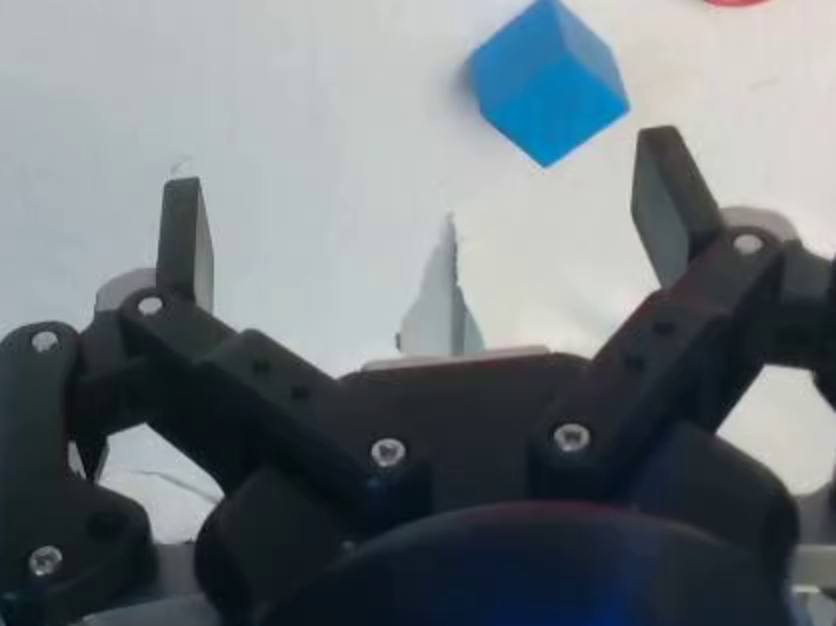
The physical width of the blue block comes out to 6.7 centimeters.
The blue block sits 55.0 centimeters from the camera.
